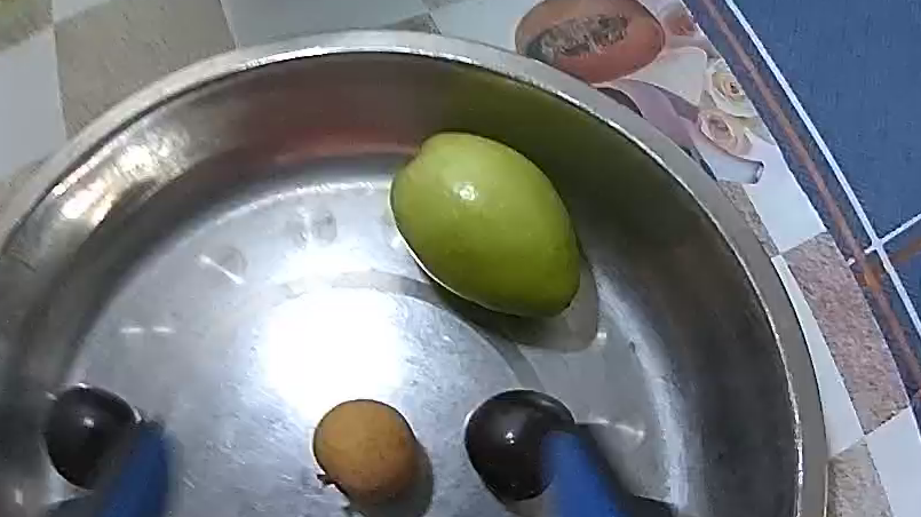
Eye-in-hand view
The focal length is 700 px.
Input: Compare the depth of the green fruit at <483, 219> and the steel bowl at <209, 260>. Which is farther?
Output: steel bowl
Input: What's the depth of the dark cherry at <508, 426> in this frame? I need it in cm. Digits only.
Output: 16.0
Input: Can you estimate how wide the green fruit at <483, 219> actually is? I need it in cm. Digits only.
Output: 5.2
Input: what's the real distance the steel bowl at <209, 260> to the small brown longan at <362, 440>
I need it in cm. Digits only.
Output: 7.6
